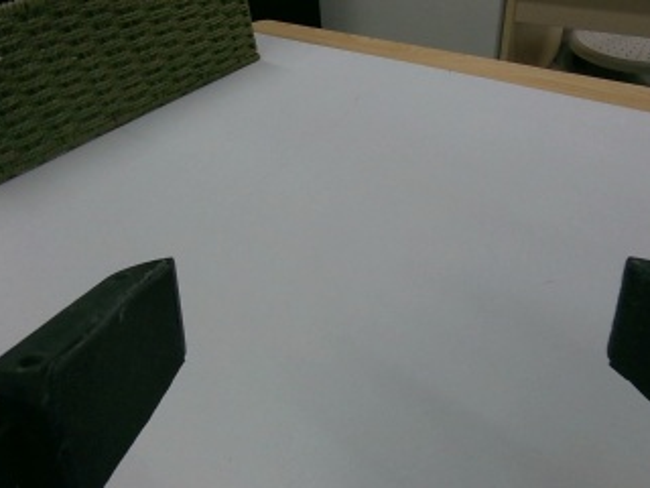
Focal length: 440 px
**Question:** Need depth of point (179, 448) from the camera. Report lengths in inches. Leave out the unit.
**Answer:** 7.8

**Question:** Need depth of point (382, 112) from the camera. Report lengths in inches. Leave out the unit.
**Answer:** 15.7

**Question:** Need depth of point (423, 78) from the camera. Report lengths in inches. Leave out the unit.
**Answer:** 17.5

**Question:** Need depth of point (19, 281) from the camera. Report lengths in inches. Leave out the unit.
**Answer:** 11.7

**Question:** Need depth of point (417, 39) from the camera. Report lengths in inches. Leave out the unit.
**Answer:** 60.5

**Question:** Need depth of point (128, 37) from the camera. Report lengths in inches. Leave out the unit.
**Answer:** 16.4

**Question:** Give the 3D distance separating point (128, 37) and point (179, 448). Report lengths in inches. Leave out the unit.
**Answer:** 14.7

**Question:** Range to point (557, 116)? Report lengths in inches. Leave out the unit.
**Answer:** 14.0

